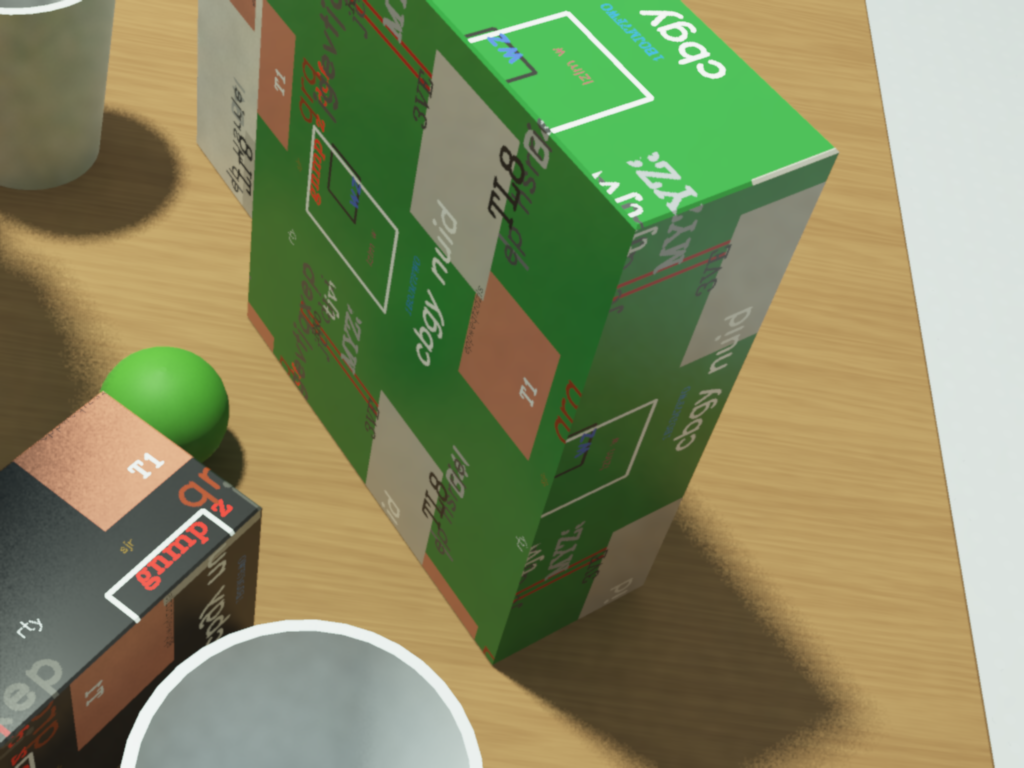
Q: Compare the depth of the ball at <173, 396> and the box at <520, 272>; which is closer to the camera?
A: box
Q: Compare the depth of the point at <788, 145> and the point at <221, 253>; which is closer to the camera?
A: point at <788, 145>
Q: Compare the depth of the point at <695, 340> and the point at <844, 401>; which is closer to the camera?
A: point at <695, 340>
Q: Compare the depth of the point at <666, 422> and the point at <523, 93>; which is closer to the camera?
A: point at <523, 93>
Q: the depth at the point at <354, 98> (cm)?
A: 41.0
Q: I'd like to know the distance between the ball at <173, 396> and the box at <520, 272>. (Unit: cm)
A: 15.1
